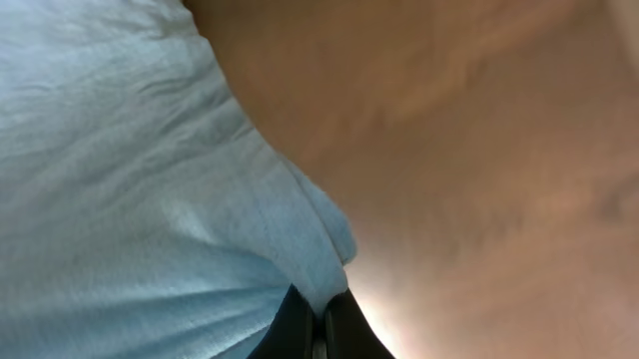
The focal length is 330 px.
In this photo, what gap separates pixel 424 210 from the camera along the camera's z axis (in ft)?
1.188

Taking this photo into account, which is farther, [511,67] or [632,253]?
[632,253]

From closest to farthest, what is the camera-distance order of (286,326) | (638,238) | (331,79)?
(286,326) < (331,79) < (638,238)

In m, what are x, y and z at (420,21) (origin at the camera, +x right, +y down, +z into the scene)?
(0.110, -0.166, 0.340)

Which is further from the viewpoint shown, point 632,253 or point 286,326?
point 632,253

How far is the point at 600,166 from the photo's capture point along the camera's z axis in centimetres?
36.5

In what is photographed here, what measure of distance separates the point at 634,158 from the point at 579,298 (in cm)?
17.4

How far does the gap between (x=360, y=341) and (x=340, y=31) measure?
1.098 ft

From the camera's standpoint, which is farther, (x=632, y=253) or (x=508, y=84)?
(x=632, y=253)

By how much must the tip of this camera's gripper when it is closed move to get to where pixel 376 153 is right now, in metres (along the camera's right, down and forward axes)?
(0.066, -0.062, 0.258)

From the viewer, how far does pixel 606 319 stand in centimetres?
38.6

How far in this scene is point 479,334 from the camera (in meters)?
0.382

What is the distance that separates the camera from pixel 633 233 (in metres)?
0.376

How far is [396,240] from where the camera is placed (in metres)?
0.365

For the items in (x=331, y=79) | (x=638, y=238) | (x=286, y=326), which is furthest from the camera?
(x=638, y=238)

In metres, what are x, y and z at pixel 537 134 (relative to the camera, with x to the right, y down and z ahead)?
(0.246, -0.049, 0.358)

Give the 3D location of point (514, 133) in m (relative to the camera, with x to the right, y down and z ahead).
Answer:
(0.220, -0.050, 0.357)

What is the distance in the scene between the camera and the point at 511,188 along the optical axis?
1.193ft

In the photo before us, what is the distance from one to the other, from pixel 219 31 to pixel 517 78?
1.060 ft

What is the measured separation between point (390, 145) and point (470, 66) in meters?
0.121

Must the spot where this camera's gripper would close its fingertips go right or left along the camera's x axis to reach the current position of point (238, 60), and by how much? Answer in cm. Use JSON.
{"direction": "left", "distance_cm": 8.1}

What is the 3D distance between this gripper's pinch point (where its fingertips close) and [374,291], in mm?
299

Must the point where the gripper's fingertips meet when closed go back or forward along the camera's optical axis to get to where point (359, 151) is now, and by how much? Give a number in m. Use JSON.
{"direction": "forward", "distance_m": 0.257}

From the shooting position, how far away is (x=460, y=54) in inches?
13.61

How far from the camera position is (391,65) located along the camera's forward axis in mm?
344

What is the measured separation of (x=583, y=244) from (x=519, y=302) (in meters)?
0.100

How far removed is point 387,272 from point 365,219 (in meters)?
0.067
